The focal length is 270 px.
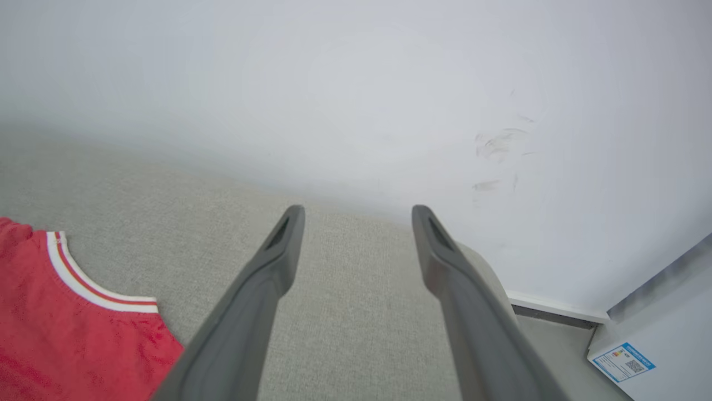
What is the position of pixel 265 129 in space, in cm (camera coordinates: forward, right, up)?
(52.6, -17.3, 13.3)

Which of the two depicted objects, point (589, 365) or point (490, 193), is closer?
point (490, 193)

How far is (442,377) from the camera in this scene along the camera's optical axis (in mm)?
258

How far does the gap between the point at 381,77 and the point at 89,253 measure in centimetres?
44.4

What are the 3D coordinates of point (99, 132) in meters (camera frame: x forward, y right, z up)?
(0.579, -0.567, 0.145)

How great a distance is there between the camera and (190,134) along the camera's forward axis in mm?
553

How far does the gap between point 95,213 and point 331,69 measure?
1.247 feet

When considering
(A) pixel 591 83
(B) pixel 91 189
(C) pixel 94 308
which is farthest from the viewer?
(A) pixel 591 83

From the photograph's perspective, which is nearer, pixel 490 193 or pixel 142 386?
pixel 142 386

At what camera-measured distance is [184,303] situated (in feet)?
0.815

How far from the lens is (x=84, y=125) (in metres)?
0.574

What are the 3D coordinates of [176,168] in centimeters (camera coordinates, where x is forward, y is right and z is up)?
(41.8, -27.9, 4.6)

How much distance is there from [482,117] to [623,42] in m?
0.214

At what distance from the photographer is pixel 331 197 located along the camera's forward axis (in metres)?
0.602

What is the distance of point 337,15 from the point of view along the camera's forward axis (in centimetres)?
40.2

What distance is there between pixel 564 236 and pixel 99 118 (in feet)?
3.438

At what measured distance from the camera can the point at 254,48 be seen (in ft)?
1.453

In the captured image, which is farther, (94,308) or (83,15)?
(83,15)

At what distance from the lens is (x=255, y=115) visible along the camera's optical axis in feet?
1.676

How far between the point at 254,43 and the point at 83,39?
0.335 metres

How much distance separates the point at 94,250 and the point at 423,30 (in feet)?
1.635

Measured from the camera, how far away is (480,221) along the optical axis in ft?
1.932

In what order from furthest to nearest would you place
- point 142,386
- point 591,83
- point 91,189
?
point 591,83, point 91,189, point 142,386
